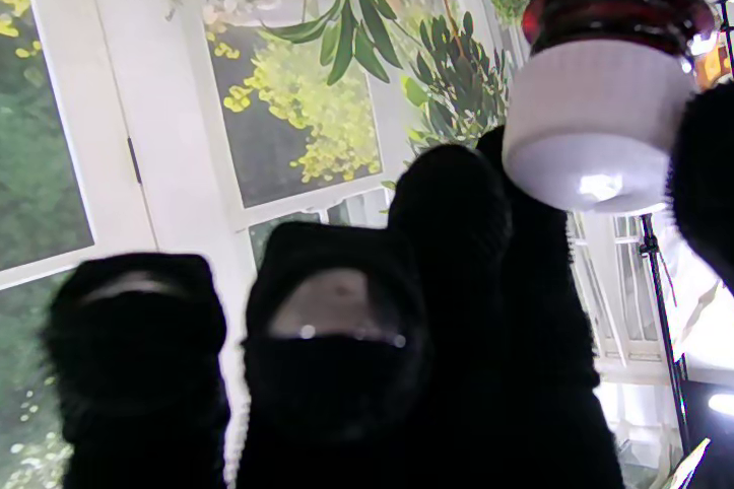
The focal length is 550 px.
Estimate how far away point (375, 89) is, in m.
0.676
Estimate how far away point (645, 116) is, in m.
0.080
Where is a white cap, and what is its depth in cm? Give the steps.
Pixel: (600, 90)
Endpoints: (567, 209), (617, 41)
Apparent size = sqrt((617 - 567)^2 + (209 - 41)^2) = 175 px
True size: about 2.8 cm
Depth = focal length * true size / apparent size = 550 * 2.8 / 175 = 8.8 cm
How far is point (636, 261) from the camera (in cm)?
132.7
